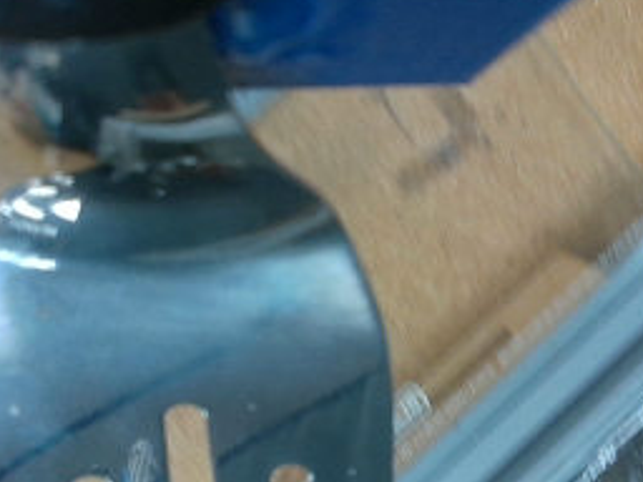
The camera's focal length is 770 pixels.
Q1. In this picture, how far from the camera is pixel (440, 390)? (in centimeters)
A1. I'd say 34.1 centimeters.

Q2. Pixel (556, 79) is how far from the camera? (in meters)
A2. Somewhere near 0.333 meters.

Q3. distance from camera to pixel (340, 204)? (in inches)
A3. I'd say 12.7 inches.

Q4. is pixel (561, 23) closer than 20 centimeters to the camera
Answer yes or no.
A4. no

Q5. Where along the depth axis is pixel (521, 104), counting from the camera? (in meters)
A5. About 0.332 meters.

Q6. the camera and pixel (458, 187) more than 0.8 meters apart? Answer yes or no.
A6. no

